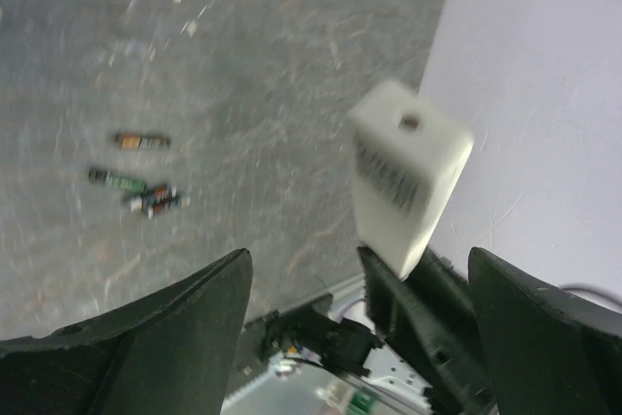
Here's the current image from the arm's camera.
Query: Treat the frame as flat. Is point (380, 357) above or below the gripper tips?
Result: Below.
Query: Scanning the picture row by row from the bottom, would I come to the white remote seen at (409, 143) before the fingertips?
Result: No.
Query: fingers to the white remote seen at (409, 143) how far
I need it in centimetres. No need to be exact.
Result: 6 centimetres.
